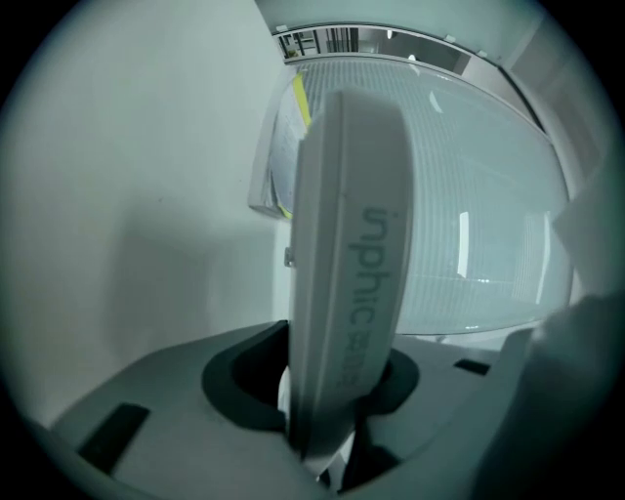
- Relative to the camera, is the surface at (258, 117) nearer than the surface at (183, 307)?
1) Yes
2) No
- 2
- Relative to the camera, is the surface at (275, 311) nearer than the surface at (433, 172)?
1) Yes
2) No
- 1
- Relative to the camera, is the surface at (262, 180) nearer than the surface at (197, 194)?
1) No
2) Yes
- 1
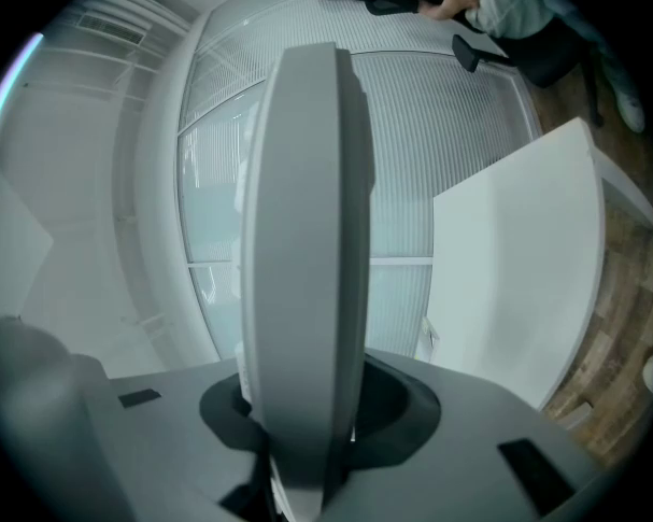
- Relative to the camera, is the surface at (189, 354) nearer than the surface at (467, 206)?
1) Yes
2) No
- 2
- Relative to the camera, is the surface at (457, 170) nearer than the surface at (267, 323)?
1) No
2) Yes
- 1
- Relative to the camera, is the surface at (407, 178) nearer than the surface at (183, 267)?
1) No
2) Yes
- 2
